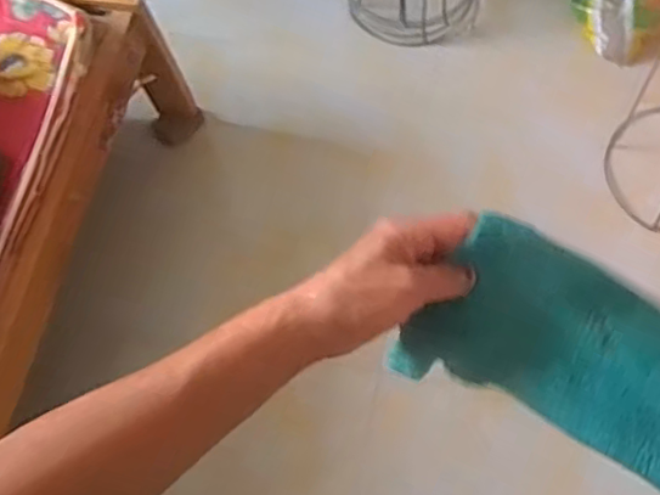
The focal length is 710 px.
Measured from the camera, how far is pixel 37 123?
1273 millimetres

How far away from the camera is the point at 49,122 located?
1.27m

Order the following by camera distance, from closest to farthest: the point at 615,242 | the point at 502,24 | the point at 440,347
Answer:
the point at 440,347 → the point at 615,242 → the point at 502,24

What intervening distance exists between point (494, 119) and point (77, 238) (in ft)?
3.31

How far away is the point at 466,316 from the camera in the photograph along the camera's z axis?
45.1 centimetres

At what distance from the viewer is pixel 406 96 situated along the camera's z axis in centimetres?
176.0

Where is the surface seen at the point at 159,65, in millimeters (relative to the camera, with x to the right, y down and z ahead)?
(-351, -385, 1583)

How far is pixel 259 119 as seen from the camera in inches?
69.30

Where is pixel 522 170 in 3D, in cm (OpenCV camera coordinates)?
(48.7, -19.4, 175.0)

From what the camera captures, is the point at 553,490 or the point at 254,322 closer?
the point at 254,322

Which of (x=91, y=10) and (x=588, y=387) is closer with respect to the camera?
(x=588, y=387)

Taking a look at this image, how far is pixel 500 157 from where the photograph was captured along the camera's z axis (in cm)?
176.3

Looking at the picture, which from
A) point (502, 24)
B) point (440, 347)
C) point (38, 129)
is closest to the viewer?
point (440, 347)

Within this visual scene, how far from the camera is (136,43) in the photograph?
4.570ft

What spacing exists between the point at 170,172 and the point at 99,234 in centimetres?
35.1

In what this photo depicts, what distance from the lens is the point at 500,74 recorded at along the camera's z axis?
5.734 ft

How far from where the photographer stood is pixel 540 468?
1.41m

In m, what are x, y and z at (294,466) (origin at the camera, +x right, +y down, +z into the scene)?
(-0.069, 0.460, 1.509)

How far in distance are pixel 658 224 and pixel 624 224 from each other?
78 millimetres

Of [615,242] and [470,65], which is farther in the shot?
[470,65]

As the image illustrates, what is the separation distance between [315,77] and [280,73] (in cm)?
8.5

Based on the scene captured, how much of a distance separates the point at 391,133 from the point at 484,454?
2.627 ft

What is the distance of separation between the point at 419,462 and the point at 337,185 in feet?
2.26
